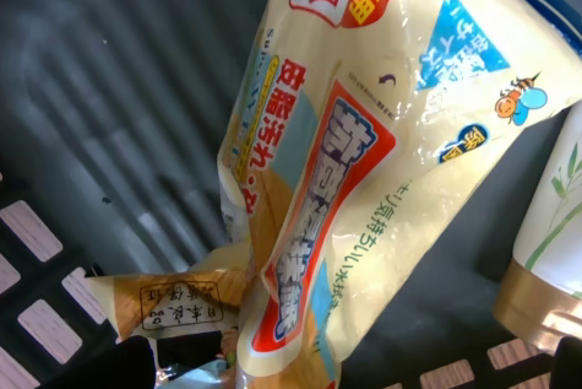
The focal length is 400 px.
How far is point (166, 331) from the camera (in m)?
0.123
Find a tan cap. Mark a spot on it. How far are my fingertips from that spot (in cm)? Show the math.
Where the fingertips would meet: pixel (341, 359), depth: about 9.5 cm
Tan cap: pixel (538, 311), depth: about 15.7 cm
Ahead = object depth - fingertip depth = 15.7 - 9.5 = 6.2 cm
Right of the fingertips: about 7.7 cm
Down from the fingertips: about 0.3 cm
Total distance = sqrt(ahead^2 + right^2 + down^2) = sqrt(6.2^2 + 7.7^2 + 0.3^2) = 9.9 cm
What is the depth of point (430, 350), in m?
0.216
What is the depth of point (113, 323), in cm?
12.0
